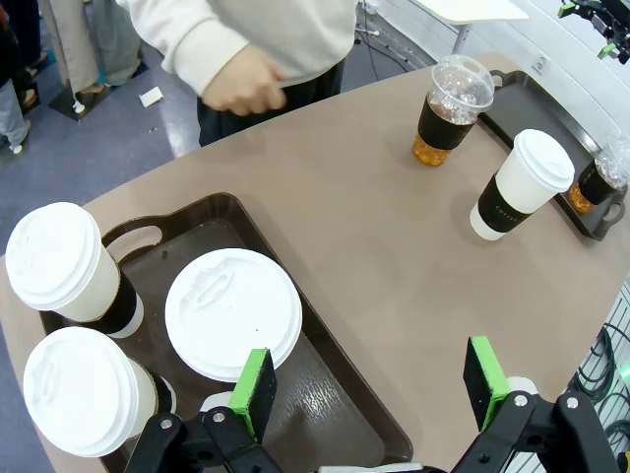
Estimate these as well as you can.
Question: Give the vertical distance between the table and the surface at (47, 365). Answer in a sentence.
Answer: Its height is 17.8 cm.

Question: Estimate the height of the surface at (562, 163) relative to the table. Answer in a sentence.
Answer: It's 16.9 cm up.

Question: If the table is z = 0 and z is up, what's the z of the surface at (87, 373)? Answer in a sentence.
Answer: It's 17.5 cm up.

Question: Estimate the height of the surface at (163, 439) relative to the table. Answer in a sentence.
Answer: Its height is 29.3 cm.

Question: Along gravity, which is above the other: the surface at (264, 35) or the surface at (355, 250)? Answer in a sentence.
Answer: The surface at (264, 35) is higher.

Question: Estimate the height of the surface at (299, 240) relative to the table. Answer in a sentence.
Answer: Its height is 0.0 cm.

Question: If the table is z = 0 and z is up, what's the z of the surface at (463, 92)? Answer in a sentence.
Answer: Its height is 15.7 cm.

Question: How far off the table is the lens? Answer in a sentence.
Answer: The camera is at 39.7 cm.

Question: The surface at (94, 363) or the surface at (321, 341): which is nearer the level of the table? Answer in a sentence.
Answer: The surface at (321, 341) is lower.

